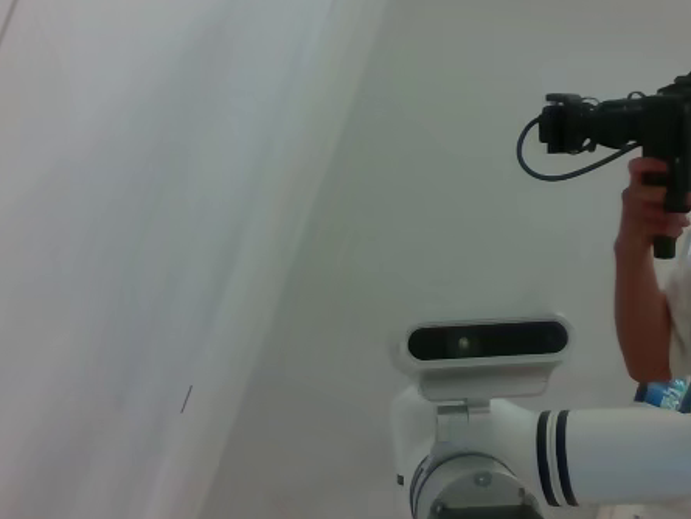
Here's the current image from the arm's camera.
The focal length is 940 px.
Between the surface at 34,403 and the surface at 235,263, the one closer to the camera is the surface at 34,403.
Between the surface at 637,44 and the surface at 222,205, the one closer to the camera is the surface at 222,205.
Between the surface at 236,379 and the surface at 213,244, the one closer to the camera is the surface at 213,244.
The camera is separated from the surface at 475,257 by 5.6 feet.
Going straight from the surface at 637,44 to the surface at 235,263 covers 2.8 feet.
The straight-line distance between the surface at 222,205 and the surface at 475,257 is 2.0 feet.
